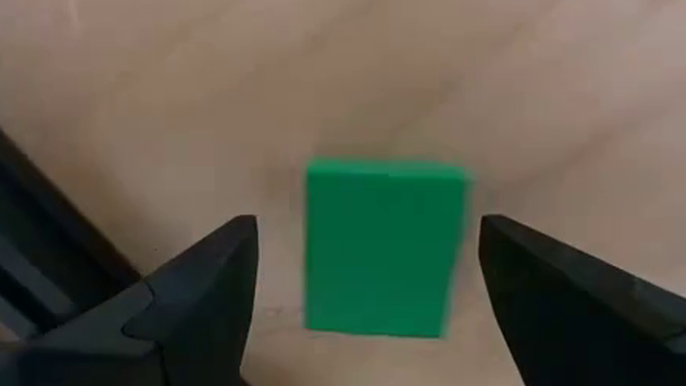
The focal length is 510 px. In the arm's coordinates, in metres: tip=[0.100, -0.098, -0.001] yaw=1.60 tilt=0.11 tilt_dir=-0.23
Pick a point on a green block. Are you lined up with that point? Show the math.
Green block: at (383, 246)
Going straight down, the gripper lands at: (364, 240)
Error right in the image ≈ 0.004 m
Error up in the image ≈ 0.002 m
Image right, in the arm's axes = (cos(yaw), sin(yaw)) = (cos(1.60), sin(1.60)) = (-0.029, 1.000)
Image up, in the arm's axes = (-sin(yaw), cos(yaw)) = (-1.000, -0.029)
Move = error right · image right + error up · image up = 0.004 · (-0.029, 1.000) + 0.002 · (-1.000, -0.029) = (-0.002, 0.004) m
Goal = tip + move = (0.100, -0.098) + (-0.002, 0.004) = (0.098, -0.094) m
Length of the move = √((-0.002)² + 0.004²) = 0.004 m
Lined up (within 0.02 m)? 0.004 < 0.02, so yes
